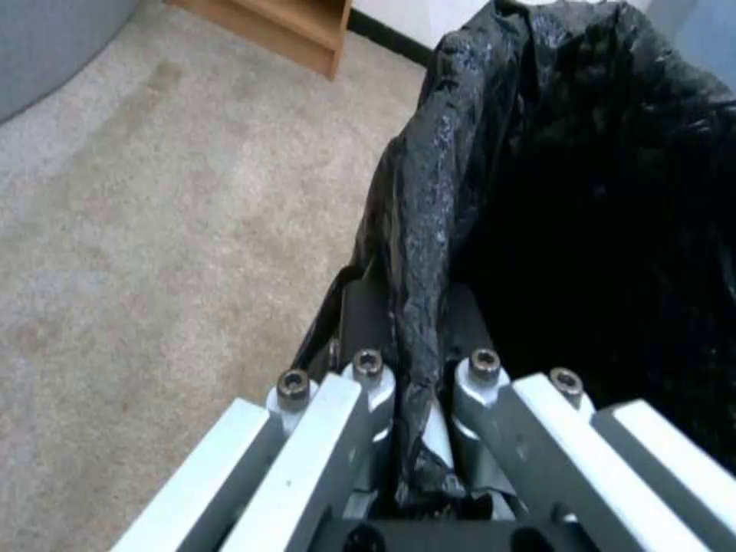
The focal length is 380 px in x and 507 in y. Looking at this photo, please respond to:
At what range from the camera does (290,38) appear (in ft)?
2.838

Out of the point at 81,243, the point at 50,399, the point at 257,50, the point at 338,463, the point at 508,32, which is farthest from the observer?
the point at 257,50

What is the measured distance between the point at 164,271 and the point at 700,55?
1.330m

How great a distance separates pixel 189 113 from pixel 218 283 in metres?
0.295

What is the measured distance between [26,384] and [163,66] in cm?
51.1

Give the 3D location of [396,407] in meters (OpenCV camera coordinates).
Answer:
(0.007, 0.024, 0.091)

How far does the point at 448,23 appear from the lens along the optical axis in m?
1.130

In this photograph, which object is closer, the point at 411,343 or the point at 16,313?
the point at 411,343

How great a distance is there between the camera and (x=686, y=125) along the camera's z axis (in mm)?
168

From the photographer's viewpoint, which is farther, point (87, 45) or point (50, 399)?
point (87, 45)

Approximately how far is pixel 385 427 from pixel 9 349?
428mm

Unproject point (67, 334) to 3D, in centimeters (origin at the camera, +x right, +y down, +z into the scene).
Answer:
(-30.4, 4.5, 37.4)

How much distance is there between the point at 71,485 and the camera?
12.22 inches

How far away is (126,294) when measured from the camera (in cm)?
42.0

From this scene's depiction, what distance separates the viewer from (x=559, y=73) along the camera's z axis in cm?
16.1

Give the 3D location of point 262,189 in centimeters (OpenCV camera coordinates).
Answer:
(-17.1, -10.3, 60.0)

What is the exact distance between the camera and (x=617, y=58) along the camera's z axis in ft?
0.526

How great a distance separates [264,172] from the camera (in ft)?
2.049

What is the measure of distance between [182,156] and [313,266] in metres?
0.245

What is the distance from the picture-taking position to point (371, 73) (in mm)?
1022

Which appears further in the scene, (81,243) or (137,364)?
(81,243)

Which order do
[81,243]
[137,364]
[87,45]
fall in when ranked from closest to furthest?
[137,364] → [81,243] → [87,45]

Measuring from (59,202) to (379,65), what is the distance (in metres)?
0.832
